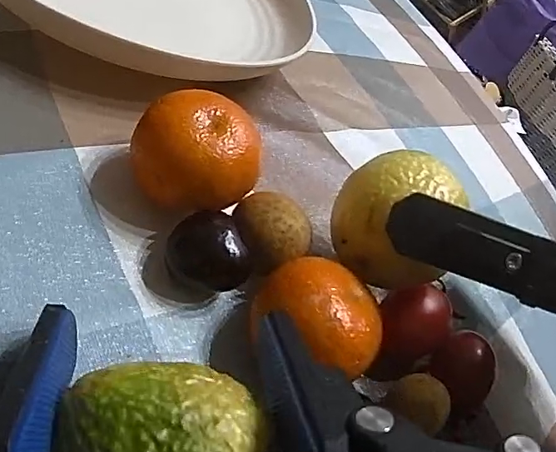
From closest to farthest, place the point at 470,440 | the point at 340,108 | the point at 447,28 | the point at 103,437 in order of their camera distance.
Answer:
the point at 103,437 → the point at 470,440 → the point at 340,108 → the point at 447,28

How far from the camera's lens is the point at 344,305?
157 mm

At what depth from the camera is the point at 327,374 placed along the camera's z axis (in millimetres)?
97

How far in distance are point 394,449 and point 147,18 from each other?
25.1cm

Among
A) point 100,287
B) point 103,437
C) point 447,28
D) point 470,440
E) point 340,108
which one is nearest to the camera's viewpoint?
point 103,437

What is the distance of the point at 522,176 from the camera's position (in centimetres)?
44.3

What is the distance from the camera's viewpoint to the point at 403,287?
0.635 feet

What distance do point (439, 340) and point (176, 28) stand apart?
0.21 metres

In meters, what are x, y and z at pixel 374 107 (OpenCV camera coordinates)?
(0.069, -0.080, 0.344)

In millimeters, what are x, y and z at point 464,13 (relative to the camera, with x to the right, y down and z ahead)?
(743, -773, 1747)

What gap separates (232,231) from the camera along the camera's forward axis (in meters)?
0.17

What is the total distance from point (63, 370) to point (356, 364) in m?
0.09

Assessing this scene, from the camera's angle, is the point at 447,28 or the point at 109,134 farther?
the point at 447,28

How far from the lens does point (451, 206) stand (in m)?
0.18

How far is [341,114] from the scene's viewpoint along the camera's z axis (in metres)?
0.31

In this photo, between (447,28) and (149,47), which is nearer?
(149,47)

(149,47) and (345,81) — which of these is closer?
(149,47)

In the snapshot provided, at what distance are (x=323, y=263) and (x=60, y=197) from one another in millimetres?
94

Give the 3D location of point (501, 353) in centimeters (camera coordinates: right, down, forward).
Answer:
(13.0, 7.3, 26.8)

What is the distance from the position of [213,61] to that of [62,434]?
0.542 feet

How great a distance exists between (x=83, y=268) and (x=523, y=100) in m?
1.35

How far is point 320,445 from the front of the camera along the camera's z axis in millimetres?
78

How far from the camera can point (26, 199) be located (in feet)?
0.53
